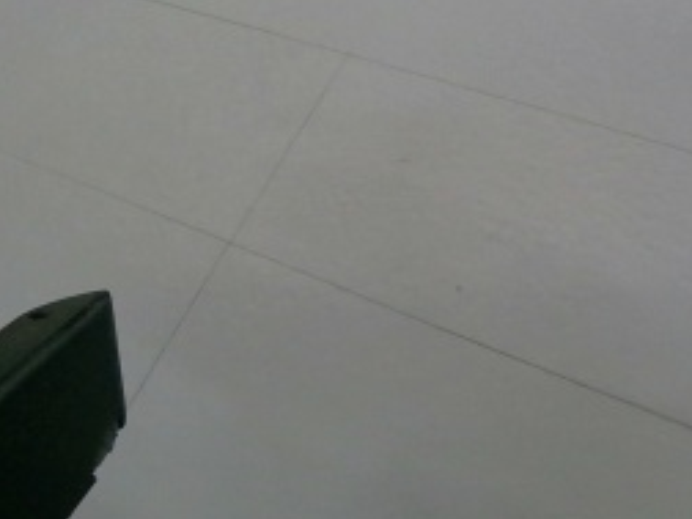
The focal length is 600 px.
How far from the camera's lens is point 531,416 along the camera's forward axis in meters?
0.168

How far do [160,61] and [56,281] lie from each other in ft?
0.332

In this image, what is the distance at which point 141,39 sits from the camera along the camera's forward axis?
0.257 m

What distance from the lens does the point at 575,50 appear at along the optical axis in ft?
0.747

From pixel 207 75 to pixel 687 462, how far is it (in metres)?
0.214

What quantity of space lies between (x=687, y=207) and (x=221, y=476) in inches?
6.68

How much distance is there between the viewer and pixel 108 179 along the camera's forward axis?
224 millimetres

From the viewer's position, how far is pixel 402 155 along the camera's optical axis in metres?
0.214

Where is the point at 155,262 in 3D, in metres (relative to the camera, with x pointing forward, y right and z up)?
(0.206, -0.065, -0.001)

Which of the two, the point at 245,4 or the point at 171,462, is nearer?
the point at 171,462

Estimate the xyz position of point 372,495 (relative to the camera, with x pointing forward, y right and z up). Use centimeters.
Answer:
(16.3, 0.7, -6.6)

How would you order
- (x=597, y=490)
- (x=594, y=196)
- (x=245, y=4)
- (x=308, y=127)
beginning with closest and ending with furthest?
(x=597, y=490)
(x=594, y=196)
(x=308, y=127)
(x=245, y=4)

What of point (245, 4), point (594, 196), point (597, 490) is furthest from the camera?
point (245, 4)

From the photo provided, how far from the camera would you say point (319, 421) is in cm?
17.4

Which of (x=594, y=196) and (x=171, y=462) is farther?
(x=594, y=196)

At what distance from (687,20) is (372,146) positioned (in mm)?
133

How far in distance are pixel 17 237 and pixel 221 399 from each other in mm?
102

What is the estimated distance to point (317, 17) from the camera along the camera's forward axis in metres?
0.250

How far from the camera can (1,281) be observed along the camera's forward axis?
0.210m

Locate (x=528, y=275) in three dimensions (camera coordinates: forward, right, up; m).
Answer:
(0.188, 0.058, -0.005)

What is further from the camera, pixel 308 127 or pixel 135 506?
pixel 308 127

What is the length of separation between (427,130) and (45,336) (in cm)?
16.7

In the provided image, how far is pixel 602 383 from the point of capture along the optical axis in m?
0.170
